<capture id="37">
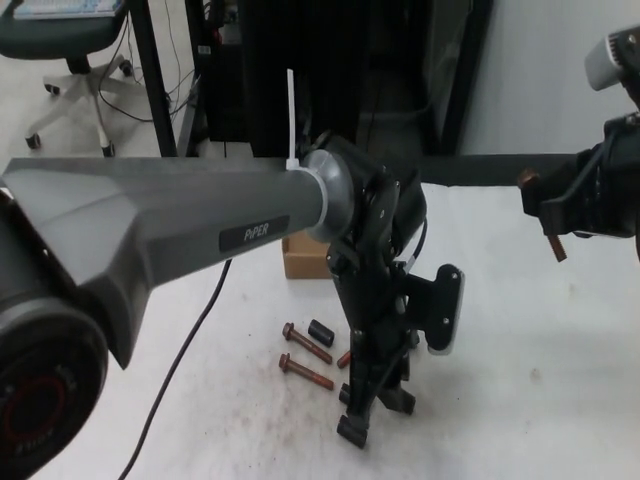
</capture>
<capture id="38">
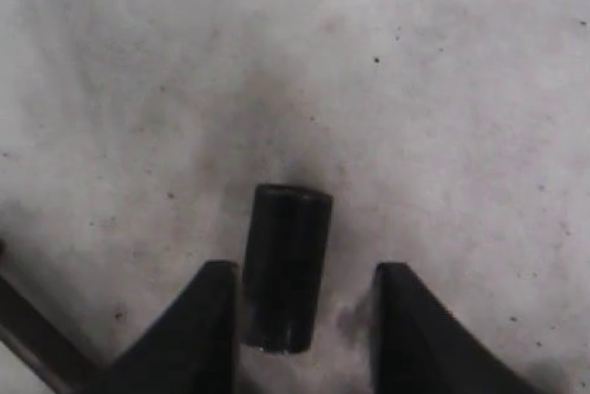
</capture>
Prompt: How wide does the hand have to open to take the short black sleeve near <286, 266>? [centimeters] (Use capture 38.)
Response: 1.7

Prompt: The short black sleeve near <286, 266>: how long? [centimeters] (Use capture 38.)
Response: 3.5

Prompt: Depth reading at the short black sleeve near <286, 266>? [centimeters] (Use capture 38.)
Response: 13.1

